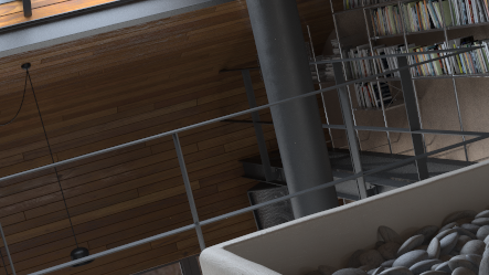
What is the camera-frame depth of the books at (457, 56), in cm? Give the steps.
Edges: (463, 41), (452, 73)
Physical size across the line of sight ~ 24.5 cm
Apparent size = sqrt((463 - 452)**2 + (73 - 41)**2) = 34 px
Focal length ~ 980 px
Distance from the camera = focal length * physical size / apparent size = 980 * 24.5 / 34 = 706.2 cm
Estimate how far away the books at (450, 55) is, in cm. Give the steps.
Edges: (452, 39), (452, 75)
Physical size across the line of sight ~ 25.2 cm
Apparent size = 75 - 39 = 36 px
Distance from the camera = focal length * physical size / apparent size = 980 * 25.2 / 36 = 686.0 cm
